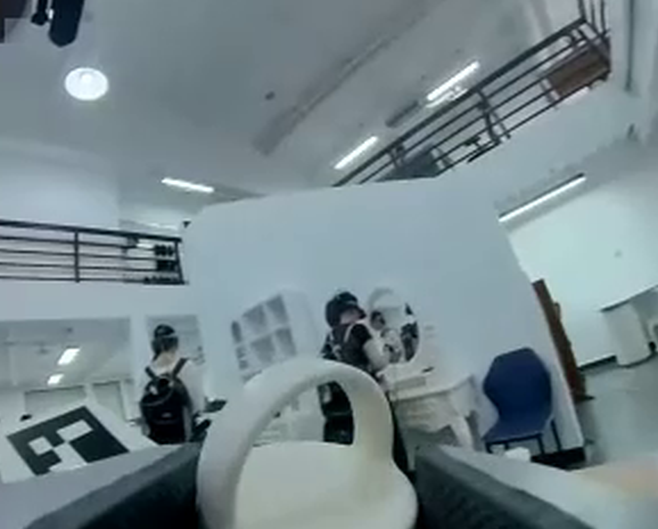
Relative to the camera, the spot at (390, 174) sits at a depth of 15.8 ft.
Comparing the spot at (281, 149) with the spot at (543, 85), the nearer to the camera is the spot at (543, 85).
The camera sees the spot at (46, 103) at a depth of 12.9 ft.
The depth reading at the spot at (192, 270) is 14.9 ft.
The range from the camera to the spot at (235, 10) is 13.7 ft.
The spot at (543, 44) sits 11.4 ft from the camera.
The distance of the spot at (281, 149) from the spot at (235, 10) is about 10.6 ft.
